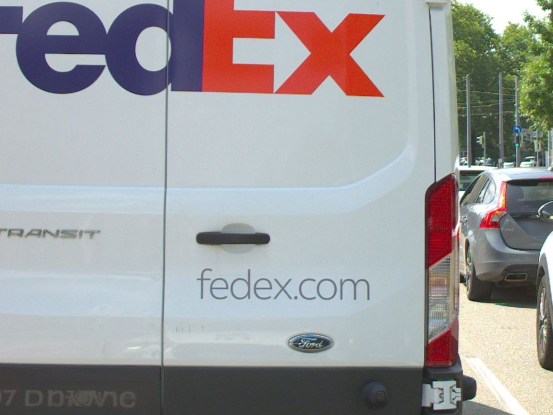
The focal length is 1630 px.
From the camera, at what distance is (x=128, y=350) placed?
5.23m

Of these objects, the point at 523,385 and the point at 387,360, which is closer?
the point at 387,360

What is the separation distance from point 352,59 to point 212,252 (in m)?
0.77

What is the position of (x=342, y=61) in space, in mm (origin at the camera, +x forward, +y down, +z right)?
(5317, -475, 218)

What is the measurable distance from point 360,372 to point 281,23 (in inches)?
45.0

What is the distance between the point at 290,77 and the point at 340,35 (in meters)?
0.21

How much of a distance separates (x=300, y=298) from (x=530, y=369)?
7164 millimetres

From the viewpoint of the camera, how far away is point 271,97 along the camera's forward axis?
529 cm

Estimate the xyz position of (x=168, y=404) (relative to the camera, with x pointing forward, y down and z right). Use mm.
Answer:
(5199, 625, -344)

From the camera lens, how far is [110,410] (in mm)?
5335

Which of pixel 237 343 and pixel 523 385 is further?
pixel 523 385

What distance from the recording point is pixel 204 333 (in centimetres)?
519

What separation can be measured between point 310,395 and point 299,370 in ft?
0.30

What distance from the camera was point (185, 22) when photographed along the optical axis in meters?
5.26

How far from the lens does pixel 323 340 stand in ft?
17.0

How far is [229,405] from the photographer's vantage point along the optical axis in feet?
17.2

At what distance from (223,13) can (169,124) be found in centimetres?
40

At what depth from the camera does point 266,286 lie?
5224 millimetres

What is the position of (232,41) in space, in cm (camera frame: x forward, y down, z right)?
(527, -54, -14)

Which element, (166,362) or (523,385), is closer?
(166,362)

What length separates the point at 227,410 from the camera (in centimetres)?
523
